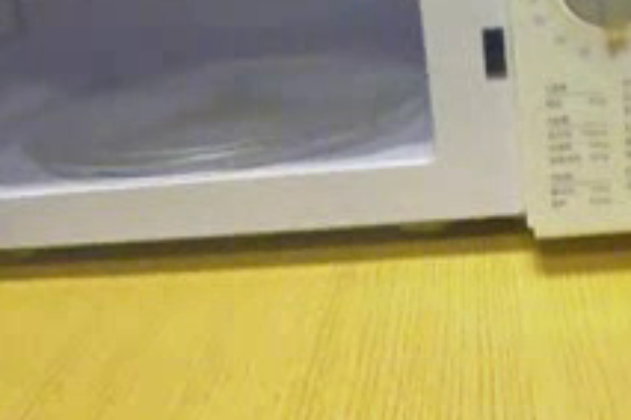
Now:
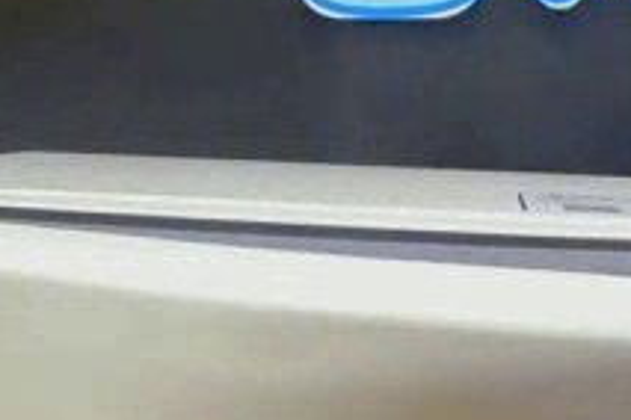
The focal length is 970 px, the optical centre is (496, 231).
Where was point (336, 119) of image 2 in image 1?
out of view
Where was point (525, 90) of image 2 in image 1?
out of view
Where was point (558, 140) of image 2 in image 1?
out of view
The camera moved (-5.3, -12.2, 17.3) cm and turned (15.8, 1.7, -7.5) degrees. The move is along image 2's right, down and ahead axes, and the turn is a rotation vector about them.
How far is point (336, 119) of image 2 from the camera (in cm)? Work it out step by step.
Same point in image 1: out of view, so can't triangulate
Estimated depth ≈ 55.8 cm
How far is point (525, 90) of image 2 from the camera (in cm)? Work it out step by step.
Same point in image 1: out of view, so can't triangulate
Estimated depth ≈ 55.3 cm
